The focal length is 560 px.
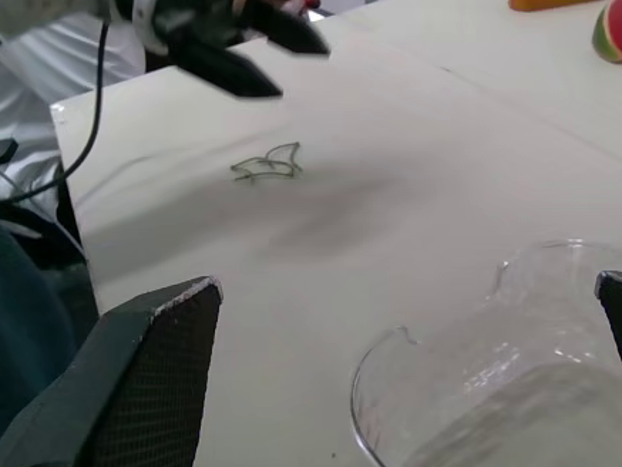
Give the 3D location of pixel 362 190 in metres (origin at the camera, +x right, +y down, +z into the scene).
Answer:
(0.040, -0.034, 0.441)

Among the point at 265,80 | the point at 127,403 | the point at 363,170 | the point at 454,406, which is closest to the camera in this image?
the point at 127,403

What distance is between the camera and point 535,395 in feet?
0.88

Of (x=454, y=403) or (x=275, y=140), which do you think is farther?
(x=275, y=140)

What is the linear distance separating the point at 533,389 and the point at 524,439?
2.8cm

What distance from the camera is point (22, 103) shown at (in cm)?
101.1

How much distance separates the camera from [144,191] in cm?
50.0

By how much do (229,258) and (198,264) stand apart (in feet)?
0.07

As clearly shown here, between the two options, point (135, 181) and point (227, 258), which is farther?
point (135, 181)

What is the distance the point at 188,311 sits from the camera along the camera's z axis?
0.09 metres

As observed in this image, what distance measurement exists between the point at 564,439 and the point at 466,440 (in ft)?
0.15

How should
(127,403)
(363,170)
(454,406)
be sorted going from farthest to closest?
(363,170) → (454,406) → (127,403)

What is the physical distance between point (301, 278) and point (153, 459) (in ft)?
1.00

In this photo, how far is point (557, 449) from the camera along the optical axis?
0.803ft

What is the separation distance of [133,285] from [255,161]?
16.2 cm

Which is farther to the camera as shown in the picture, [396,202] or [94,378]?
[396,202]

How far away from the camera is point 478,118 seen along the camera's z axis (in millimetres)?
490

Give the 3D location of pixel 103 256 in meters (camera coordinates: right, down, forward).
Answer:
(-0.157, 0.018, 0.438)

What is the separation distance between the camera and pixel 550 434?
25.1cm

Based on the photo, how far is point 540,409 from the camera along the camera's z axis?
0.26 metres

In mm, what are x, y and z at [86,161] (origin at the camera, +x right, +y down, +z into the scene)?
(-216, -69, 559)

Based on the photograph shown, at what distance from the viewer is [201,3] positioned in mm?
372

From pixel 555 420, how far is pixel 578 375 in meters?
0.03
